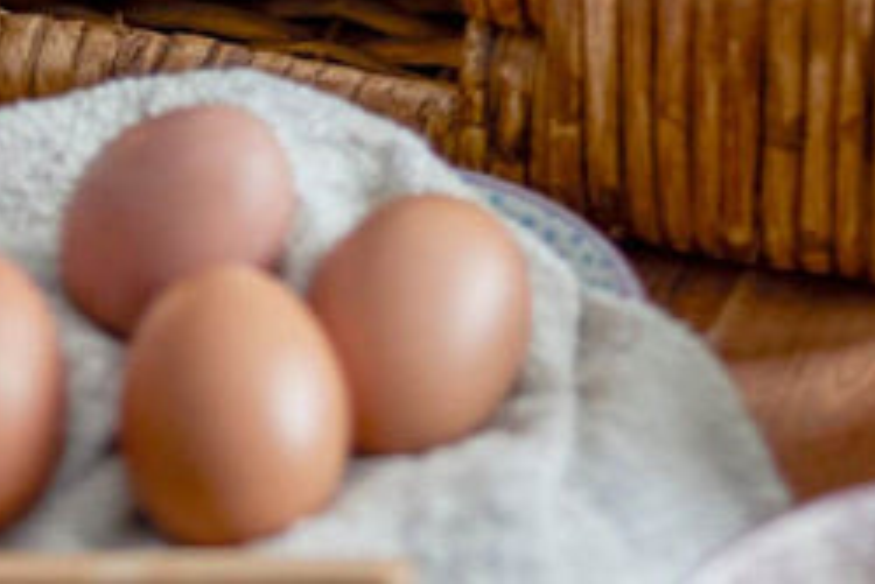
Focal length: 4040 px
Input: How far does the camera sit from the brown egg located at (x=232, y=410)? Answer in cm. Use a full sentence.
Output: Seen from the camera, the brown egg located at (x=232, y=410) lies at a depth of 71.6 cm.
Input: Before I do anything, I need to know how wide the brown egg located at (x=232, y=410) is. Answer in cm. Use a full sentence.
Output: The brown egg located at (x=232, y=410) measures 4.0 cm across.
